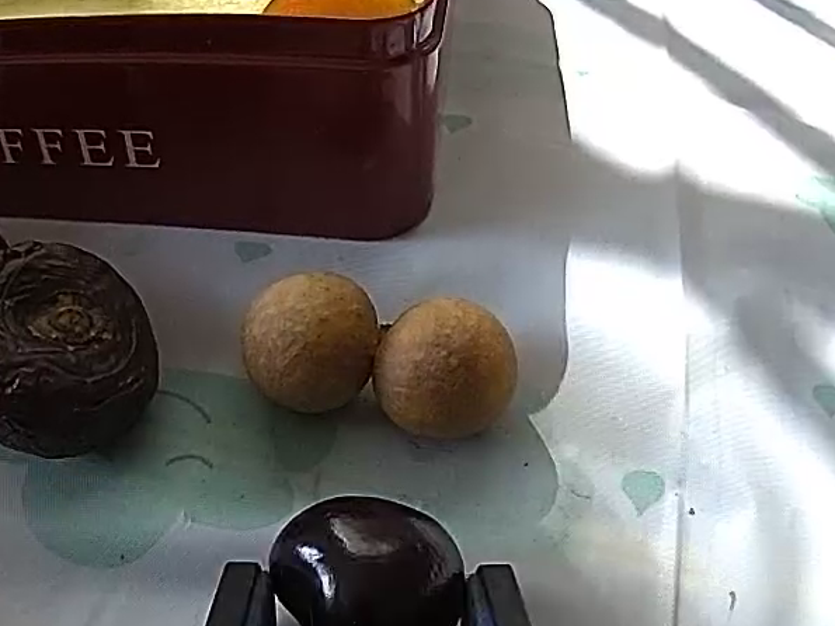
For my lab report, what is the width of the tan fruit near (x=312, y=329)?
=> The tan fruit near (x=312, y=329): about 1 inch.
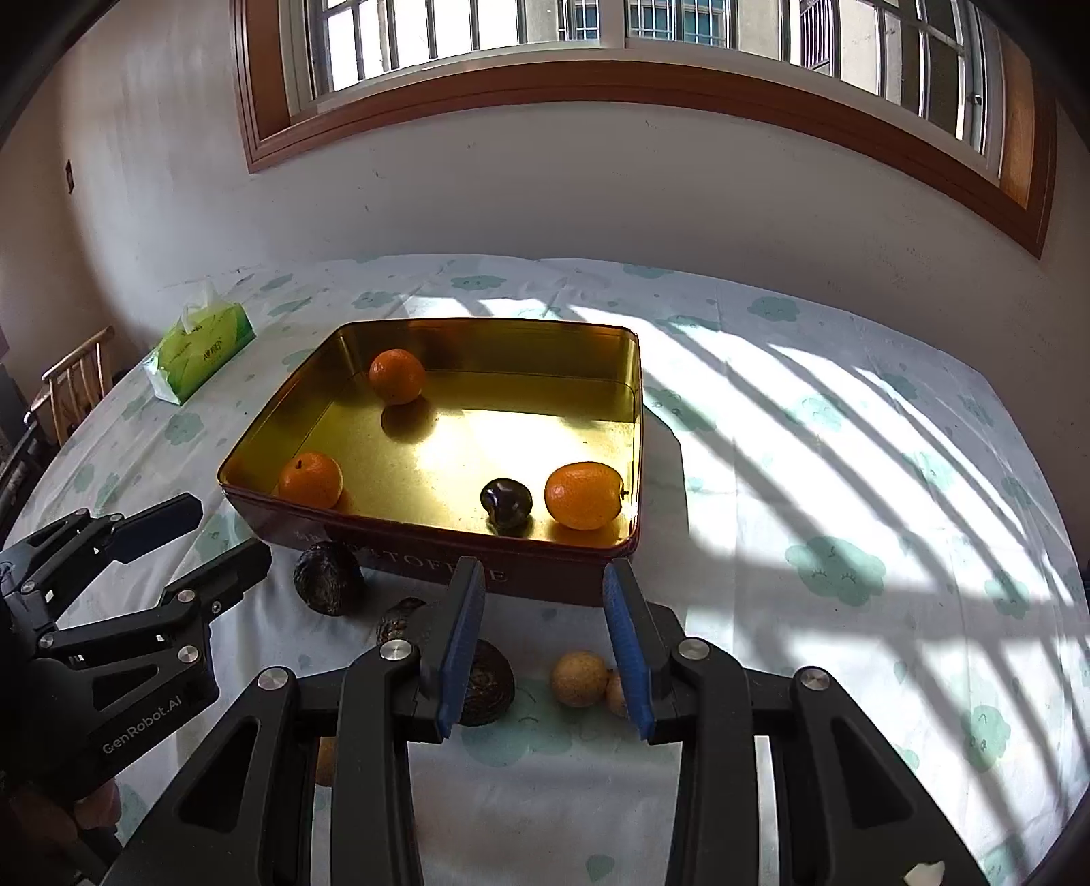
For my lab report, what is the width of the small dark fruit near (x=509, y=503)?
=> The small dark fruit near (x=509, y=503): about 1 inch.
